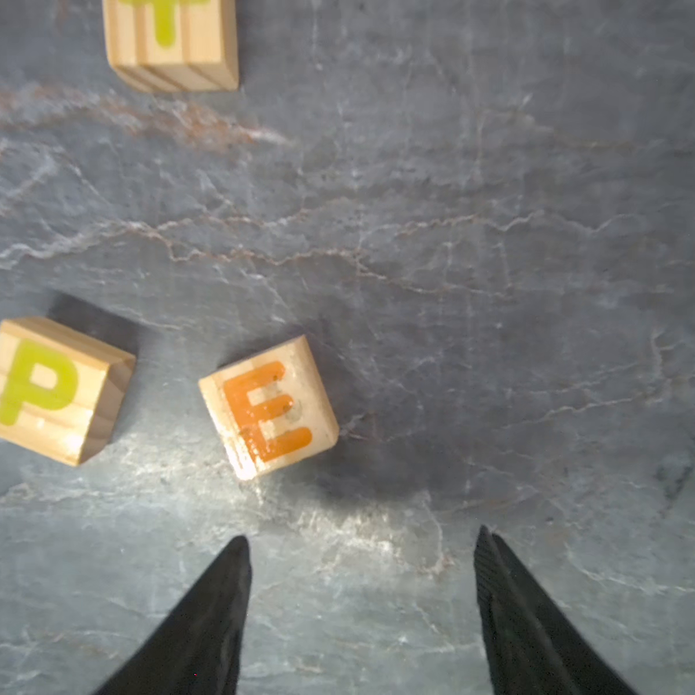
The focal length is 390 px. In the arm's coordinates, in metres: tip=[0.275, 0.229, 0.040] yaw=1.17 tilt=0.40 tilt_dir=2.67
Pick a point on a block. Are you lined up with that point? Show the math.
Block: at (55, 377)
Going straight down, the gripper lands at: (359, 504)
Gap right in the picture ≈ -0.081 m
Gap up in the picture ≈ 0.040 m
Picture right, in the arm's axes = (cos(yaw), sin(yaw)) = (cos(1.17), sin(1.17)) = (0.390, 0.921)
Picture up, in the arm's axes = (-sin(yaw), cos(yaw)) = (-0.921, 0.390)
Move = gap right · picture right + gap up · picture up = -0.081 · (0.390, 0.921) + 0.040 · (-0.921, 0.390) = (-0.068, -0.059) m
Goal = tip + move = (0.275, 0.229) + (-0.068, -0.059) = (0.207, 0.170) m
Distance to move = √((-0.068)² + (-0.059)²) = 0.090 m
Lined up (within 0.02 m)? 0.090 ≥ 0.02, so no
